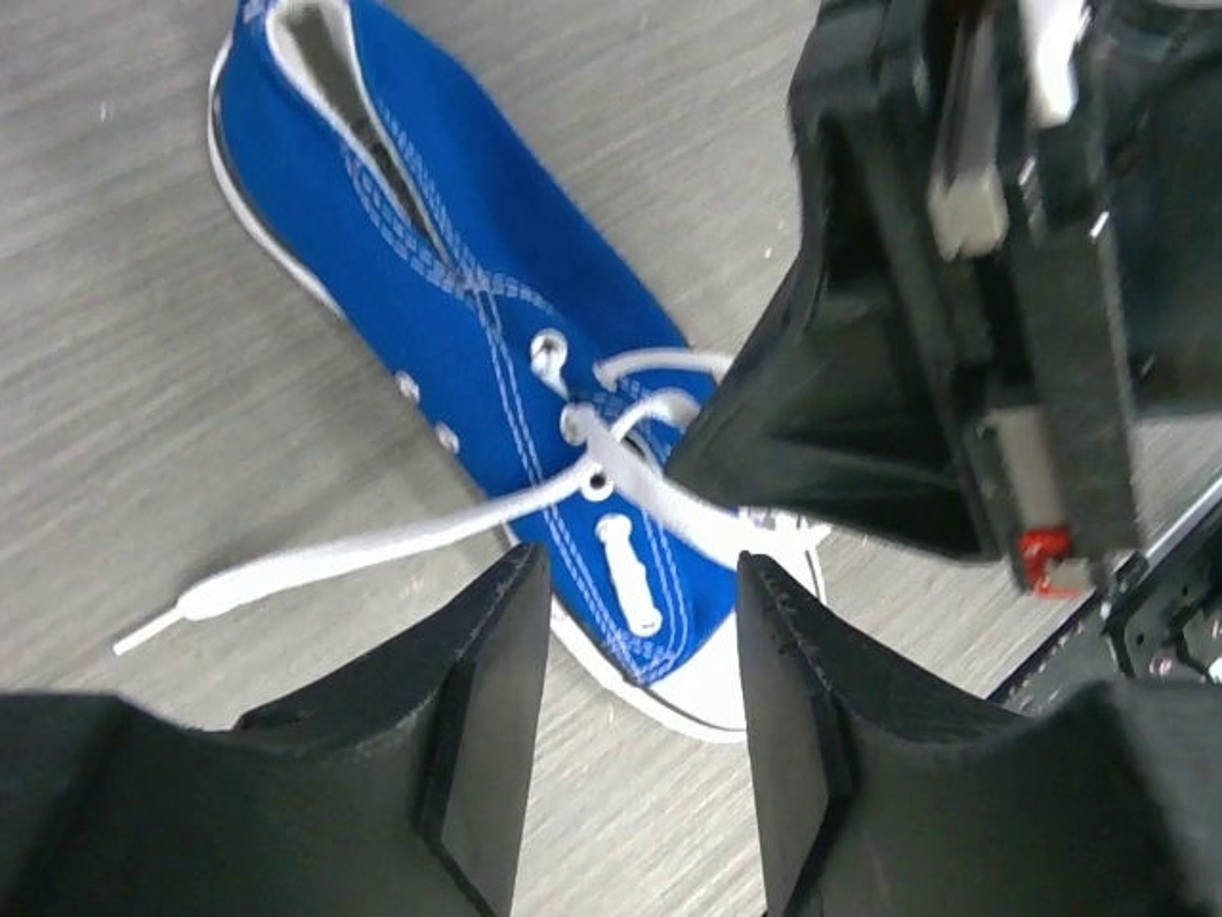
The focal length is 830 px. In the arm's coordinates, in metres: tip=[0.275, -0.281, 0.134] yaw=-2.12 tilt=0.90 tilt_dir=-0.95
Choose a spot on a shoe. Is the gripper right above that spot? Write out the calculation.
Shoe: pixel (392, 191)
Where the gripper would land: (518, 516)
Error right in the picture ≈ -0.032 m
Error up in the picture ≈ 0.074 m
Picture right, in the arm's axes = (cos(yaw), sin(yaw)) = (cos(-2.12), sin(-2.12)) = (-0.522, -0.853)
Picture up, in the arm's axes = (-sin(yaw), cos(yaw)) = (0.853, -0.522)
Move = error right × picture right + error up × picture up = -0.032 × (-0.522, -0.853) + 0.074 × (0.853, -0.522) = (0.080, -0.011) m
Goal = tip + move = (0.275, -0.281) + (0.080, -0.011) = (0.355, -0.292) m
Length of the move = √(0.080² + (-0.011)²) = 0.081 m
Lined up (within 0.02 m)? 0.081 ≥ 0.02, so no
